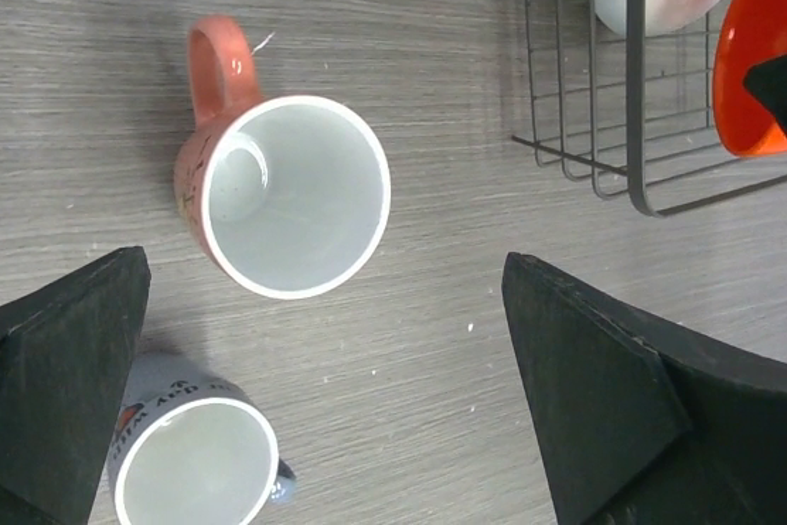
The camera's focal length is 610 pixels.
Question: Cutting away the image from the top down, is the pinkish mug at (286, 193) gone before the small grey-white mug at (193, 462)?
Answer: yes

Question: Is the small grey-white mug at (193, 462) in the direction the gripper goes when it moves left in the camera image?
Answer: yes

